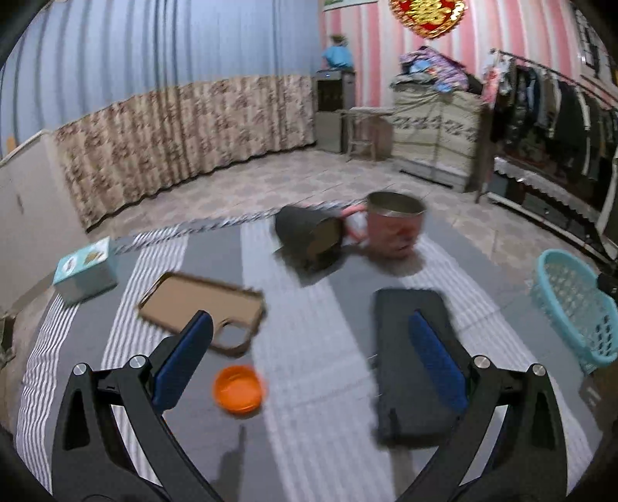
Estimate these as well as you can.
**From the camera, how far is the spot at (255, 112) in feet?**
7 ft

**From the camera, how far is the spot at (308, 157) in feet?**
8 ft

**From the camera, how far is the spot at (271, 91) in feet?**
7 ft

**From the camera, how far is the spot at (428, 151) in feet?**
6 ft

